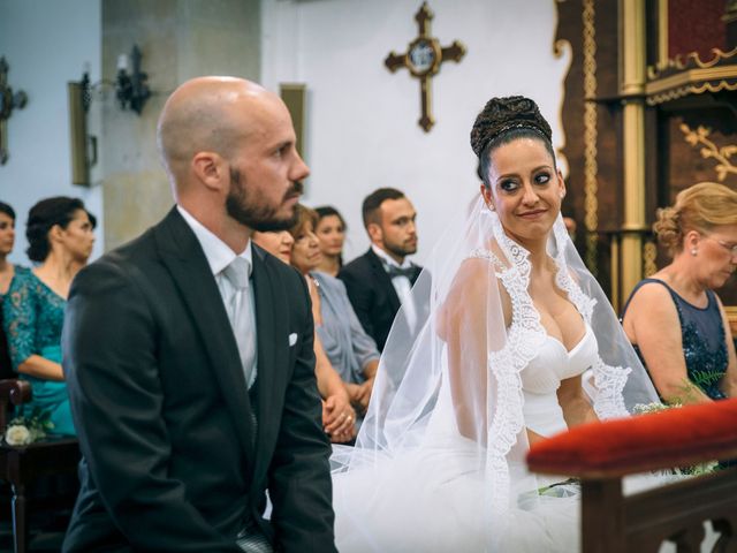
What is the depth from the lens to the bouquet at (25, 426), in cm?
509.8
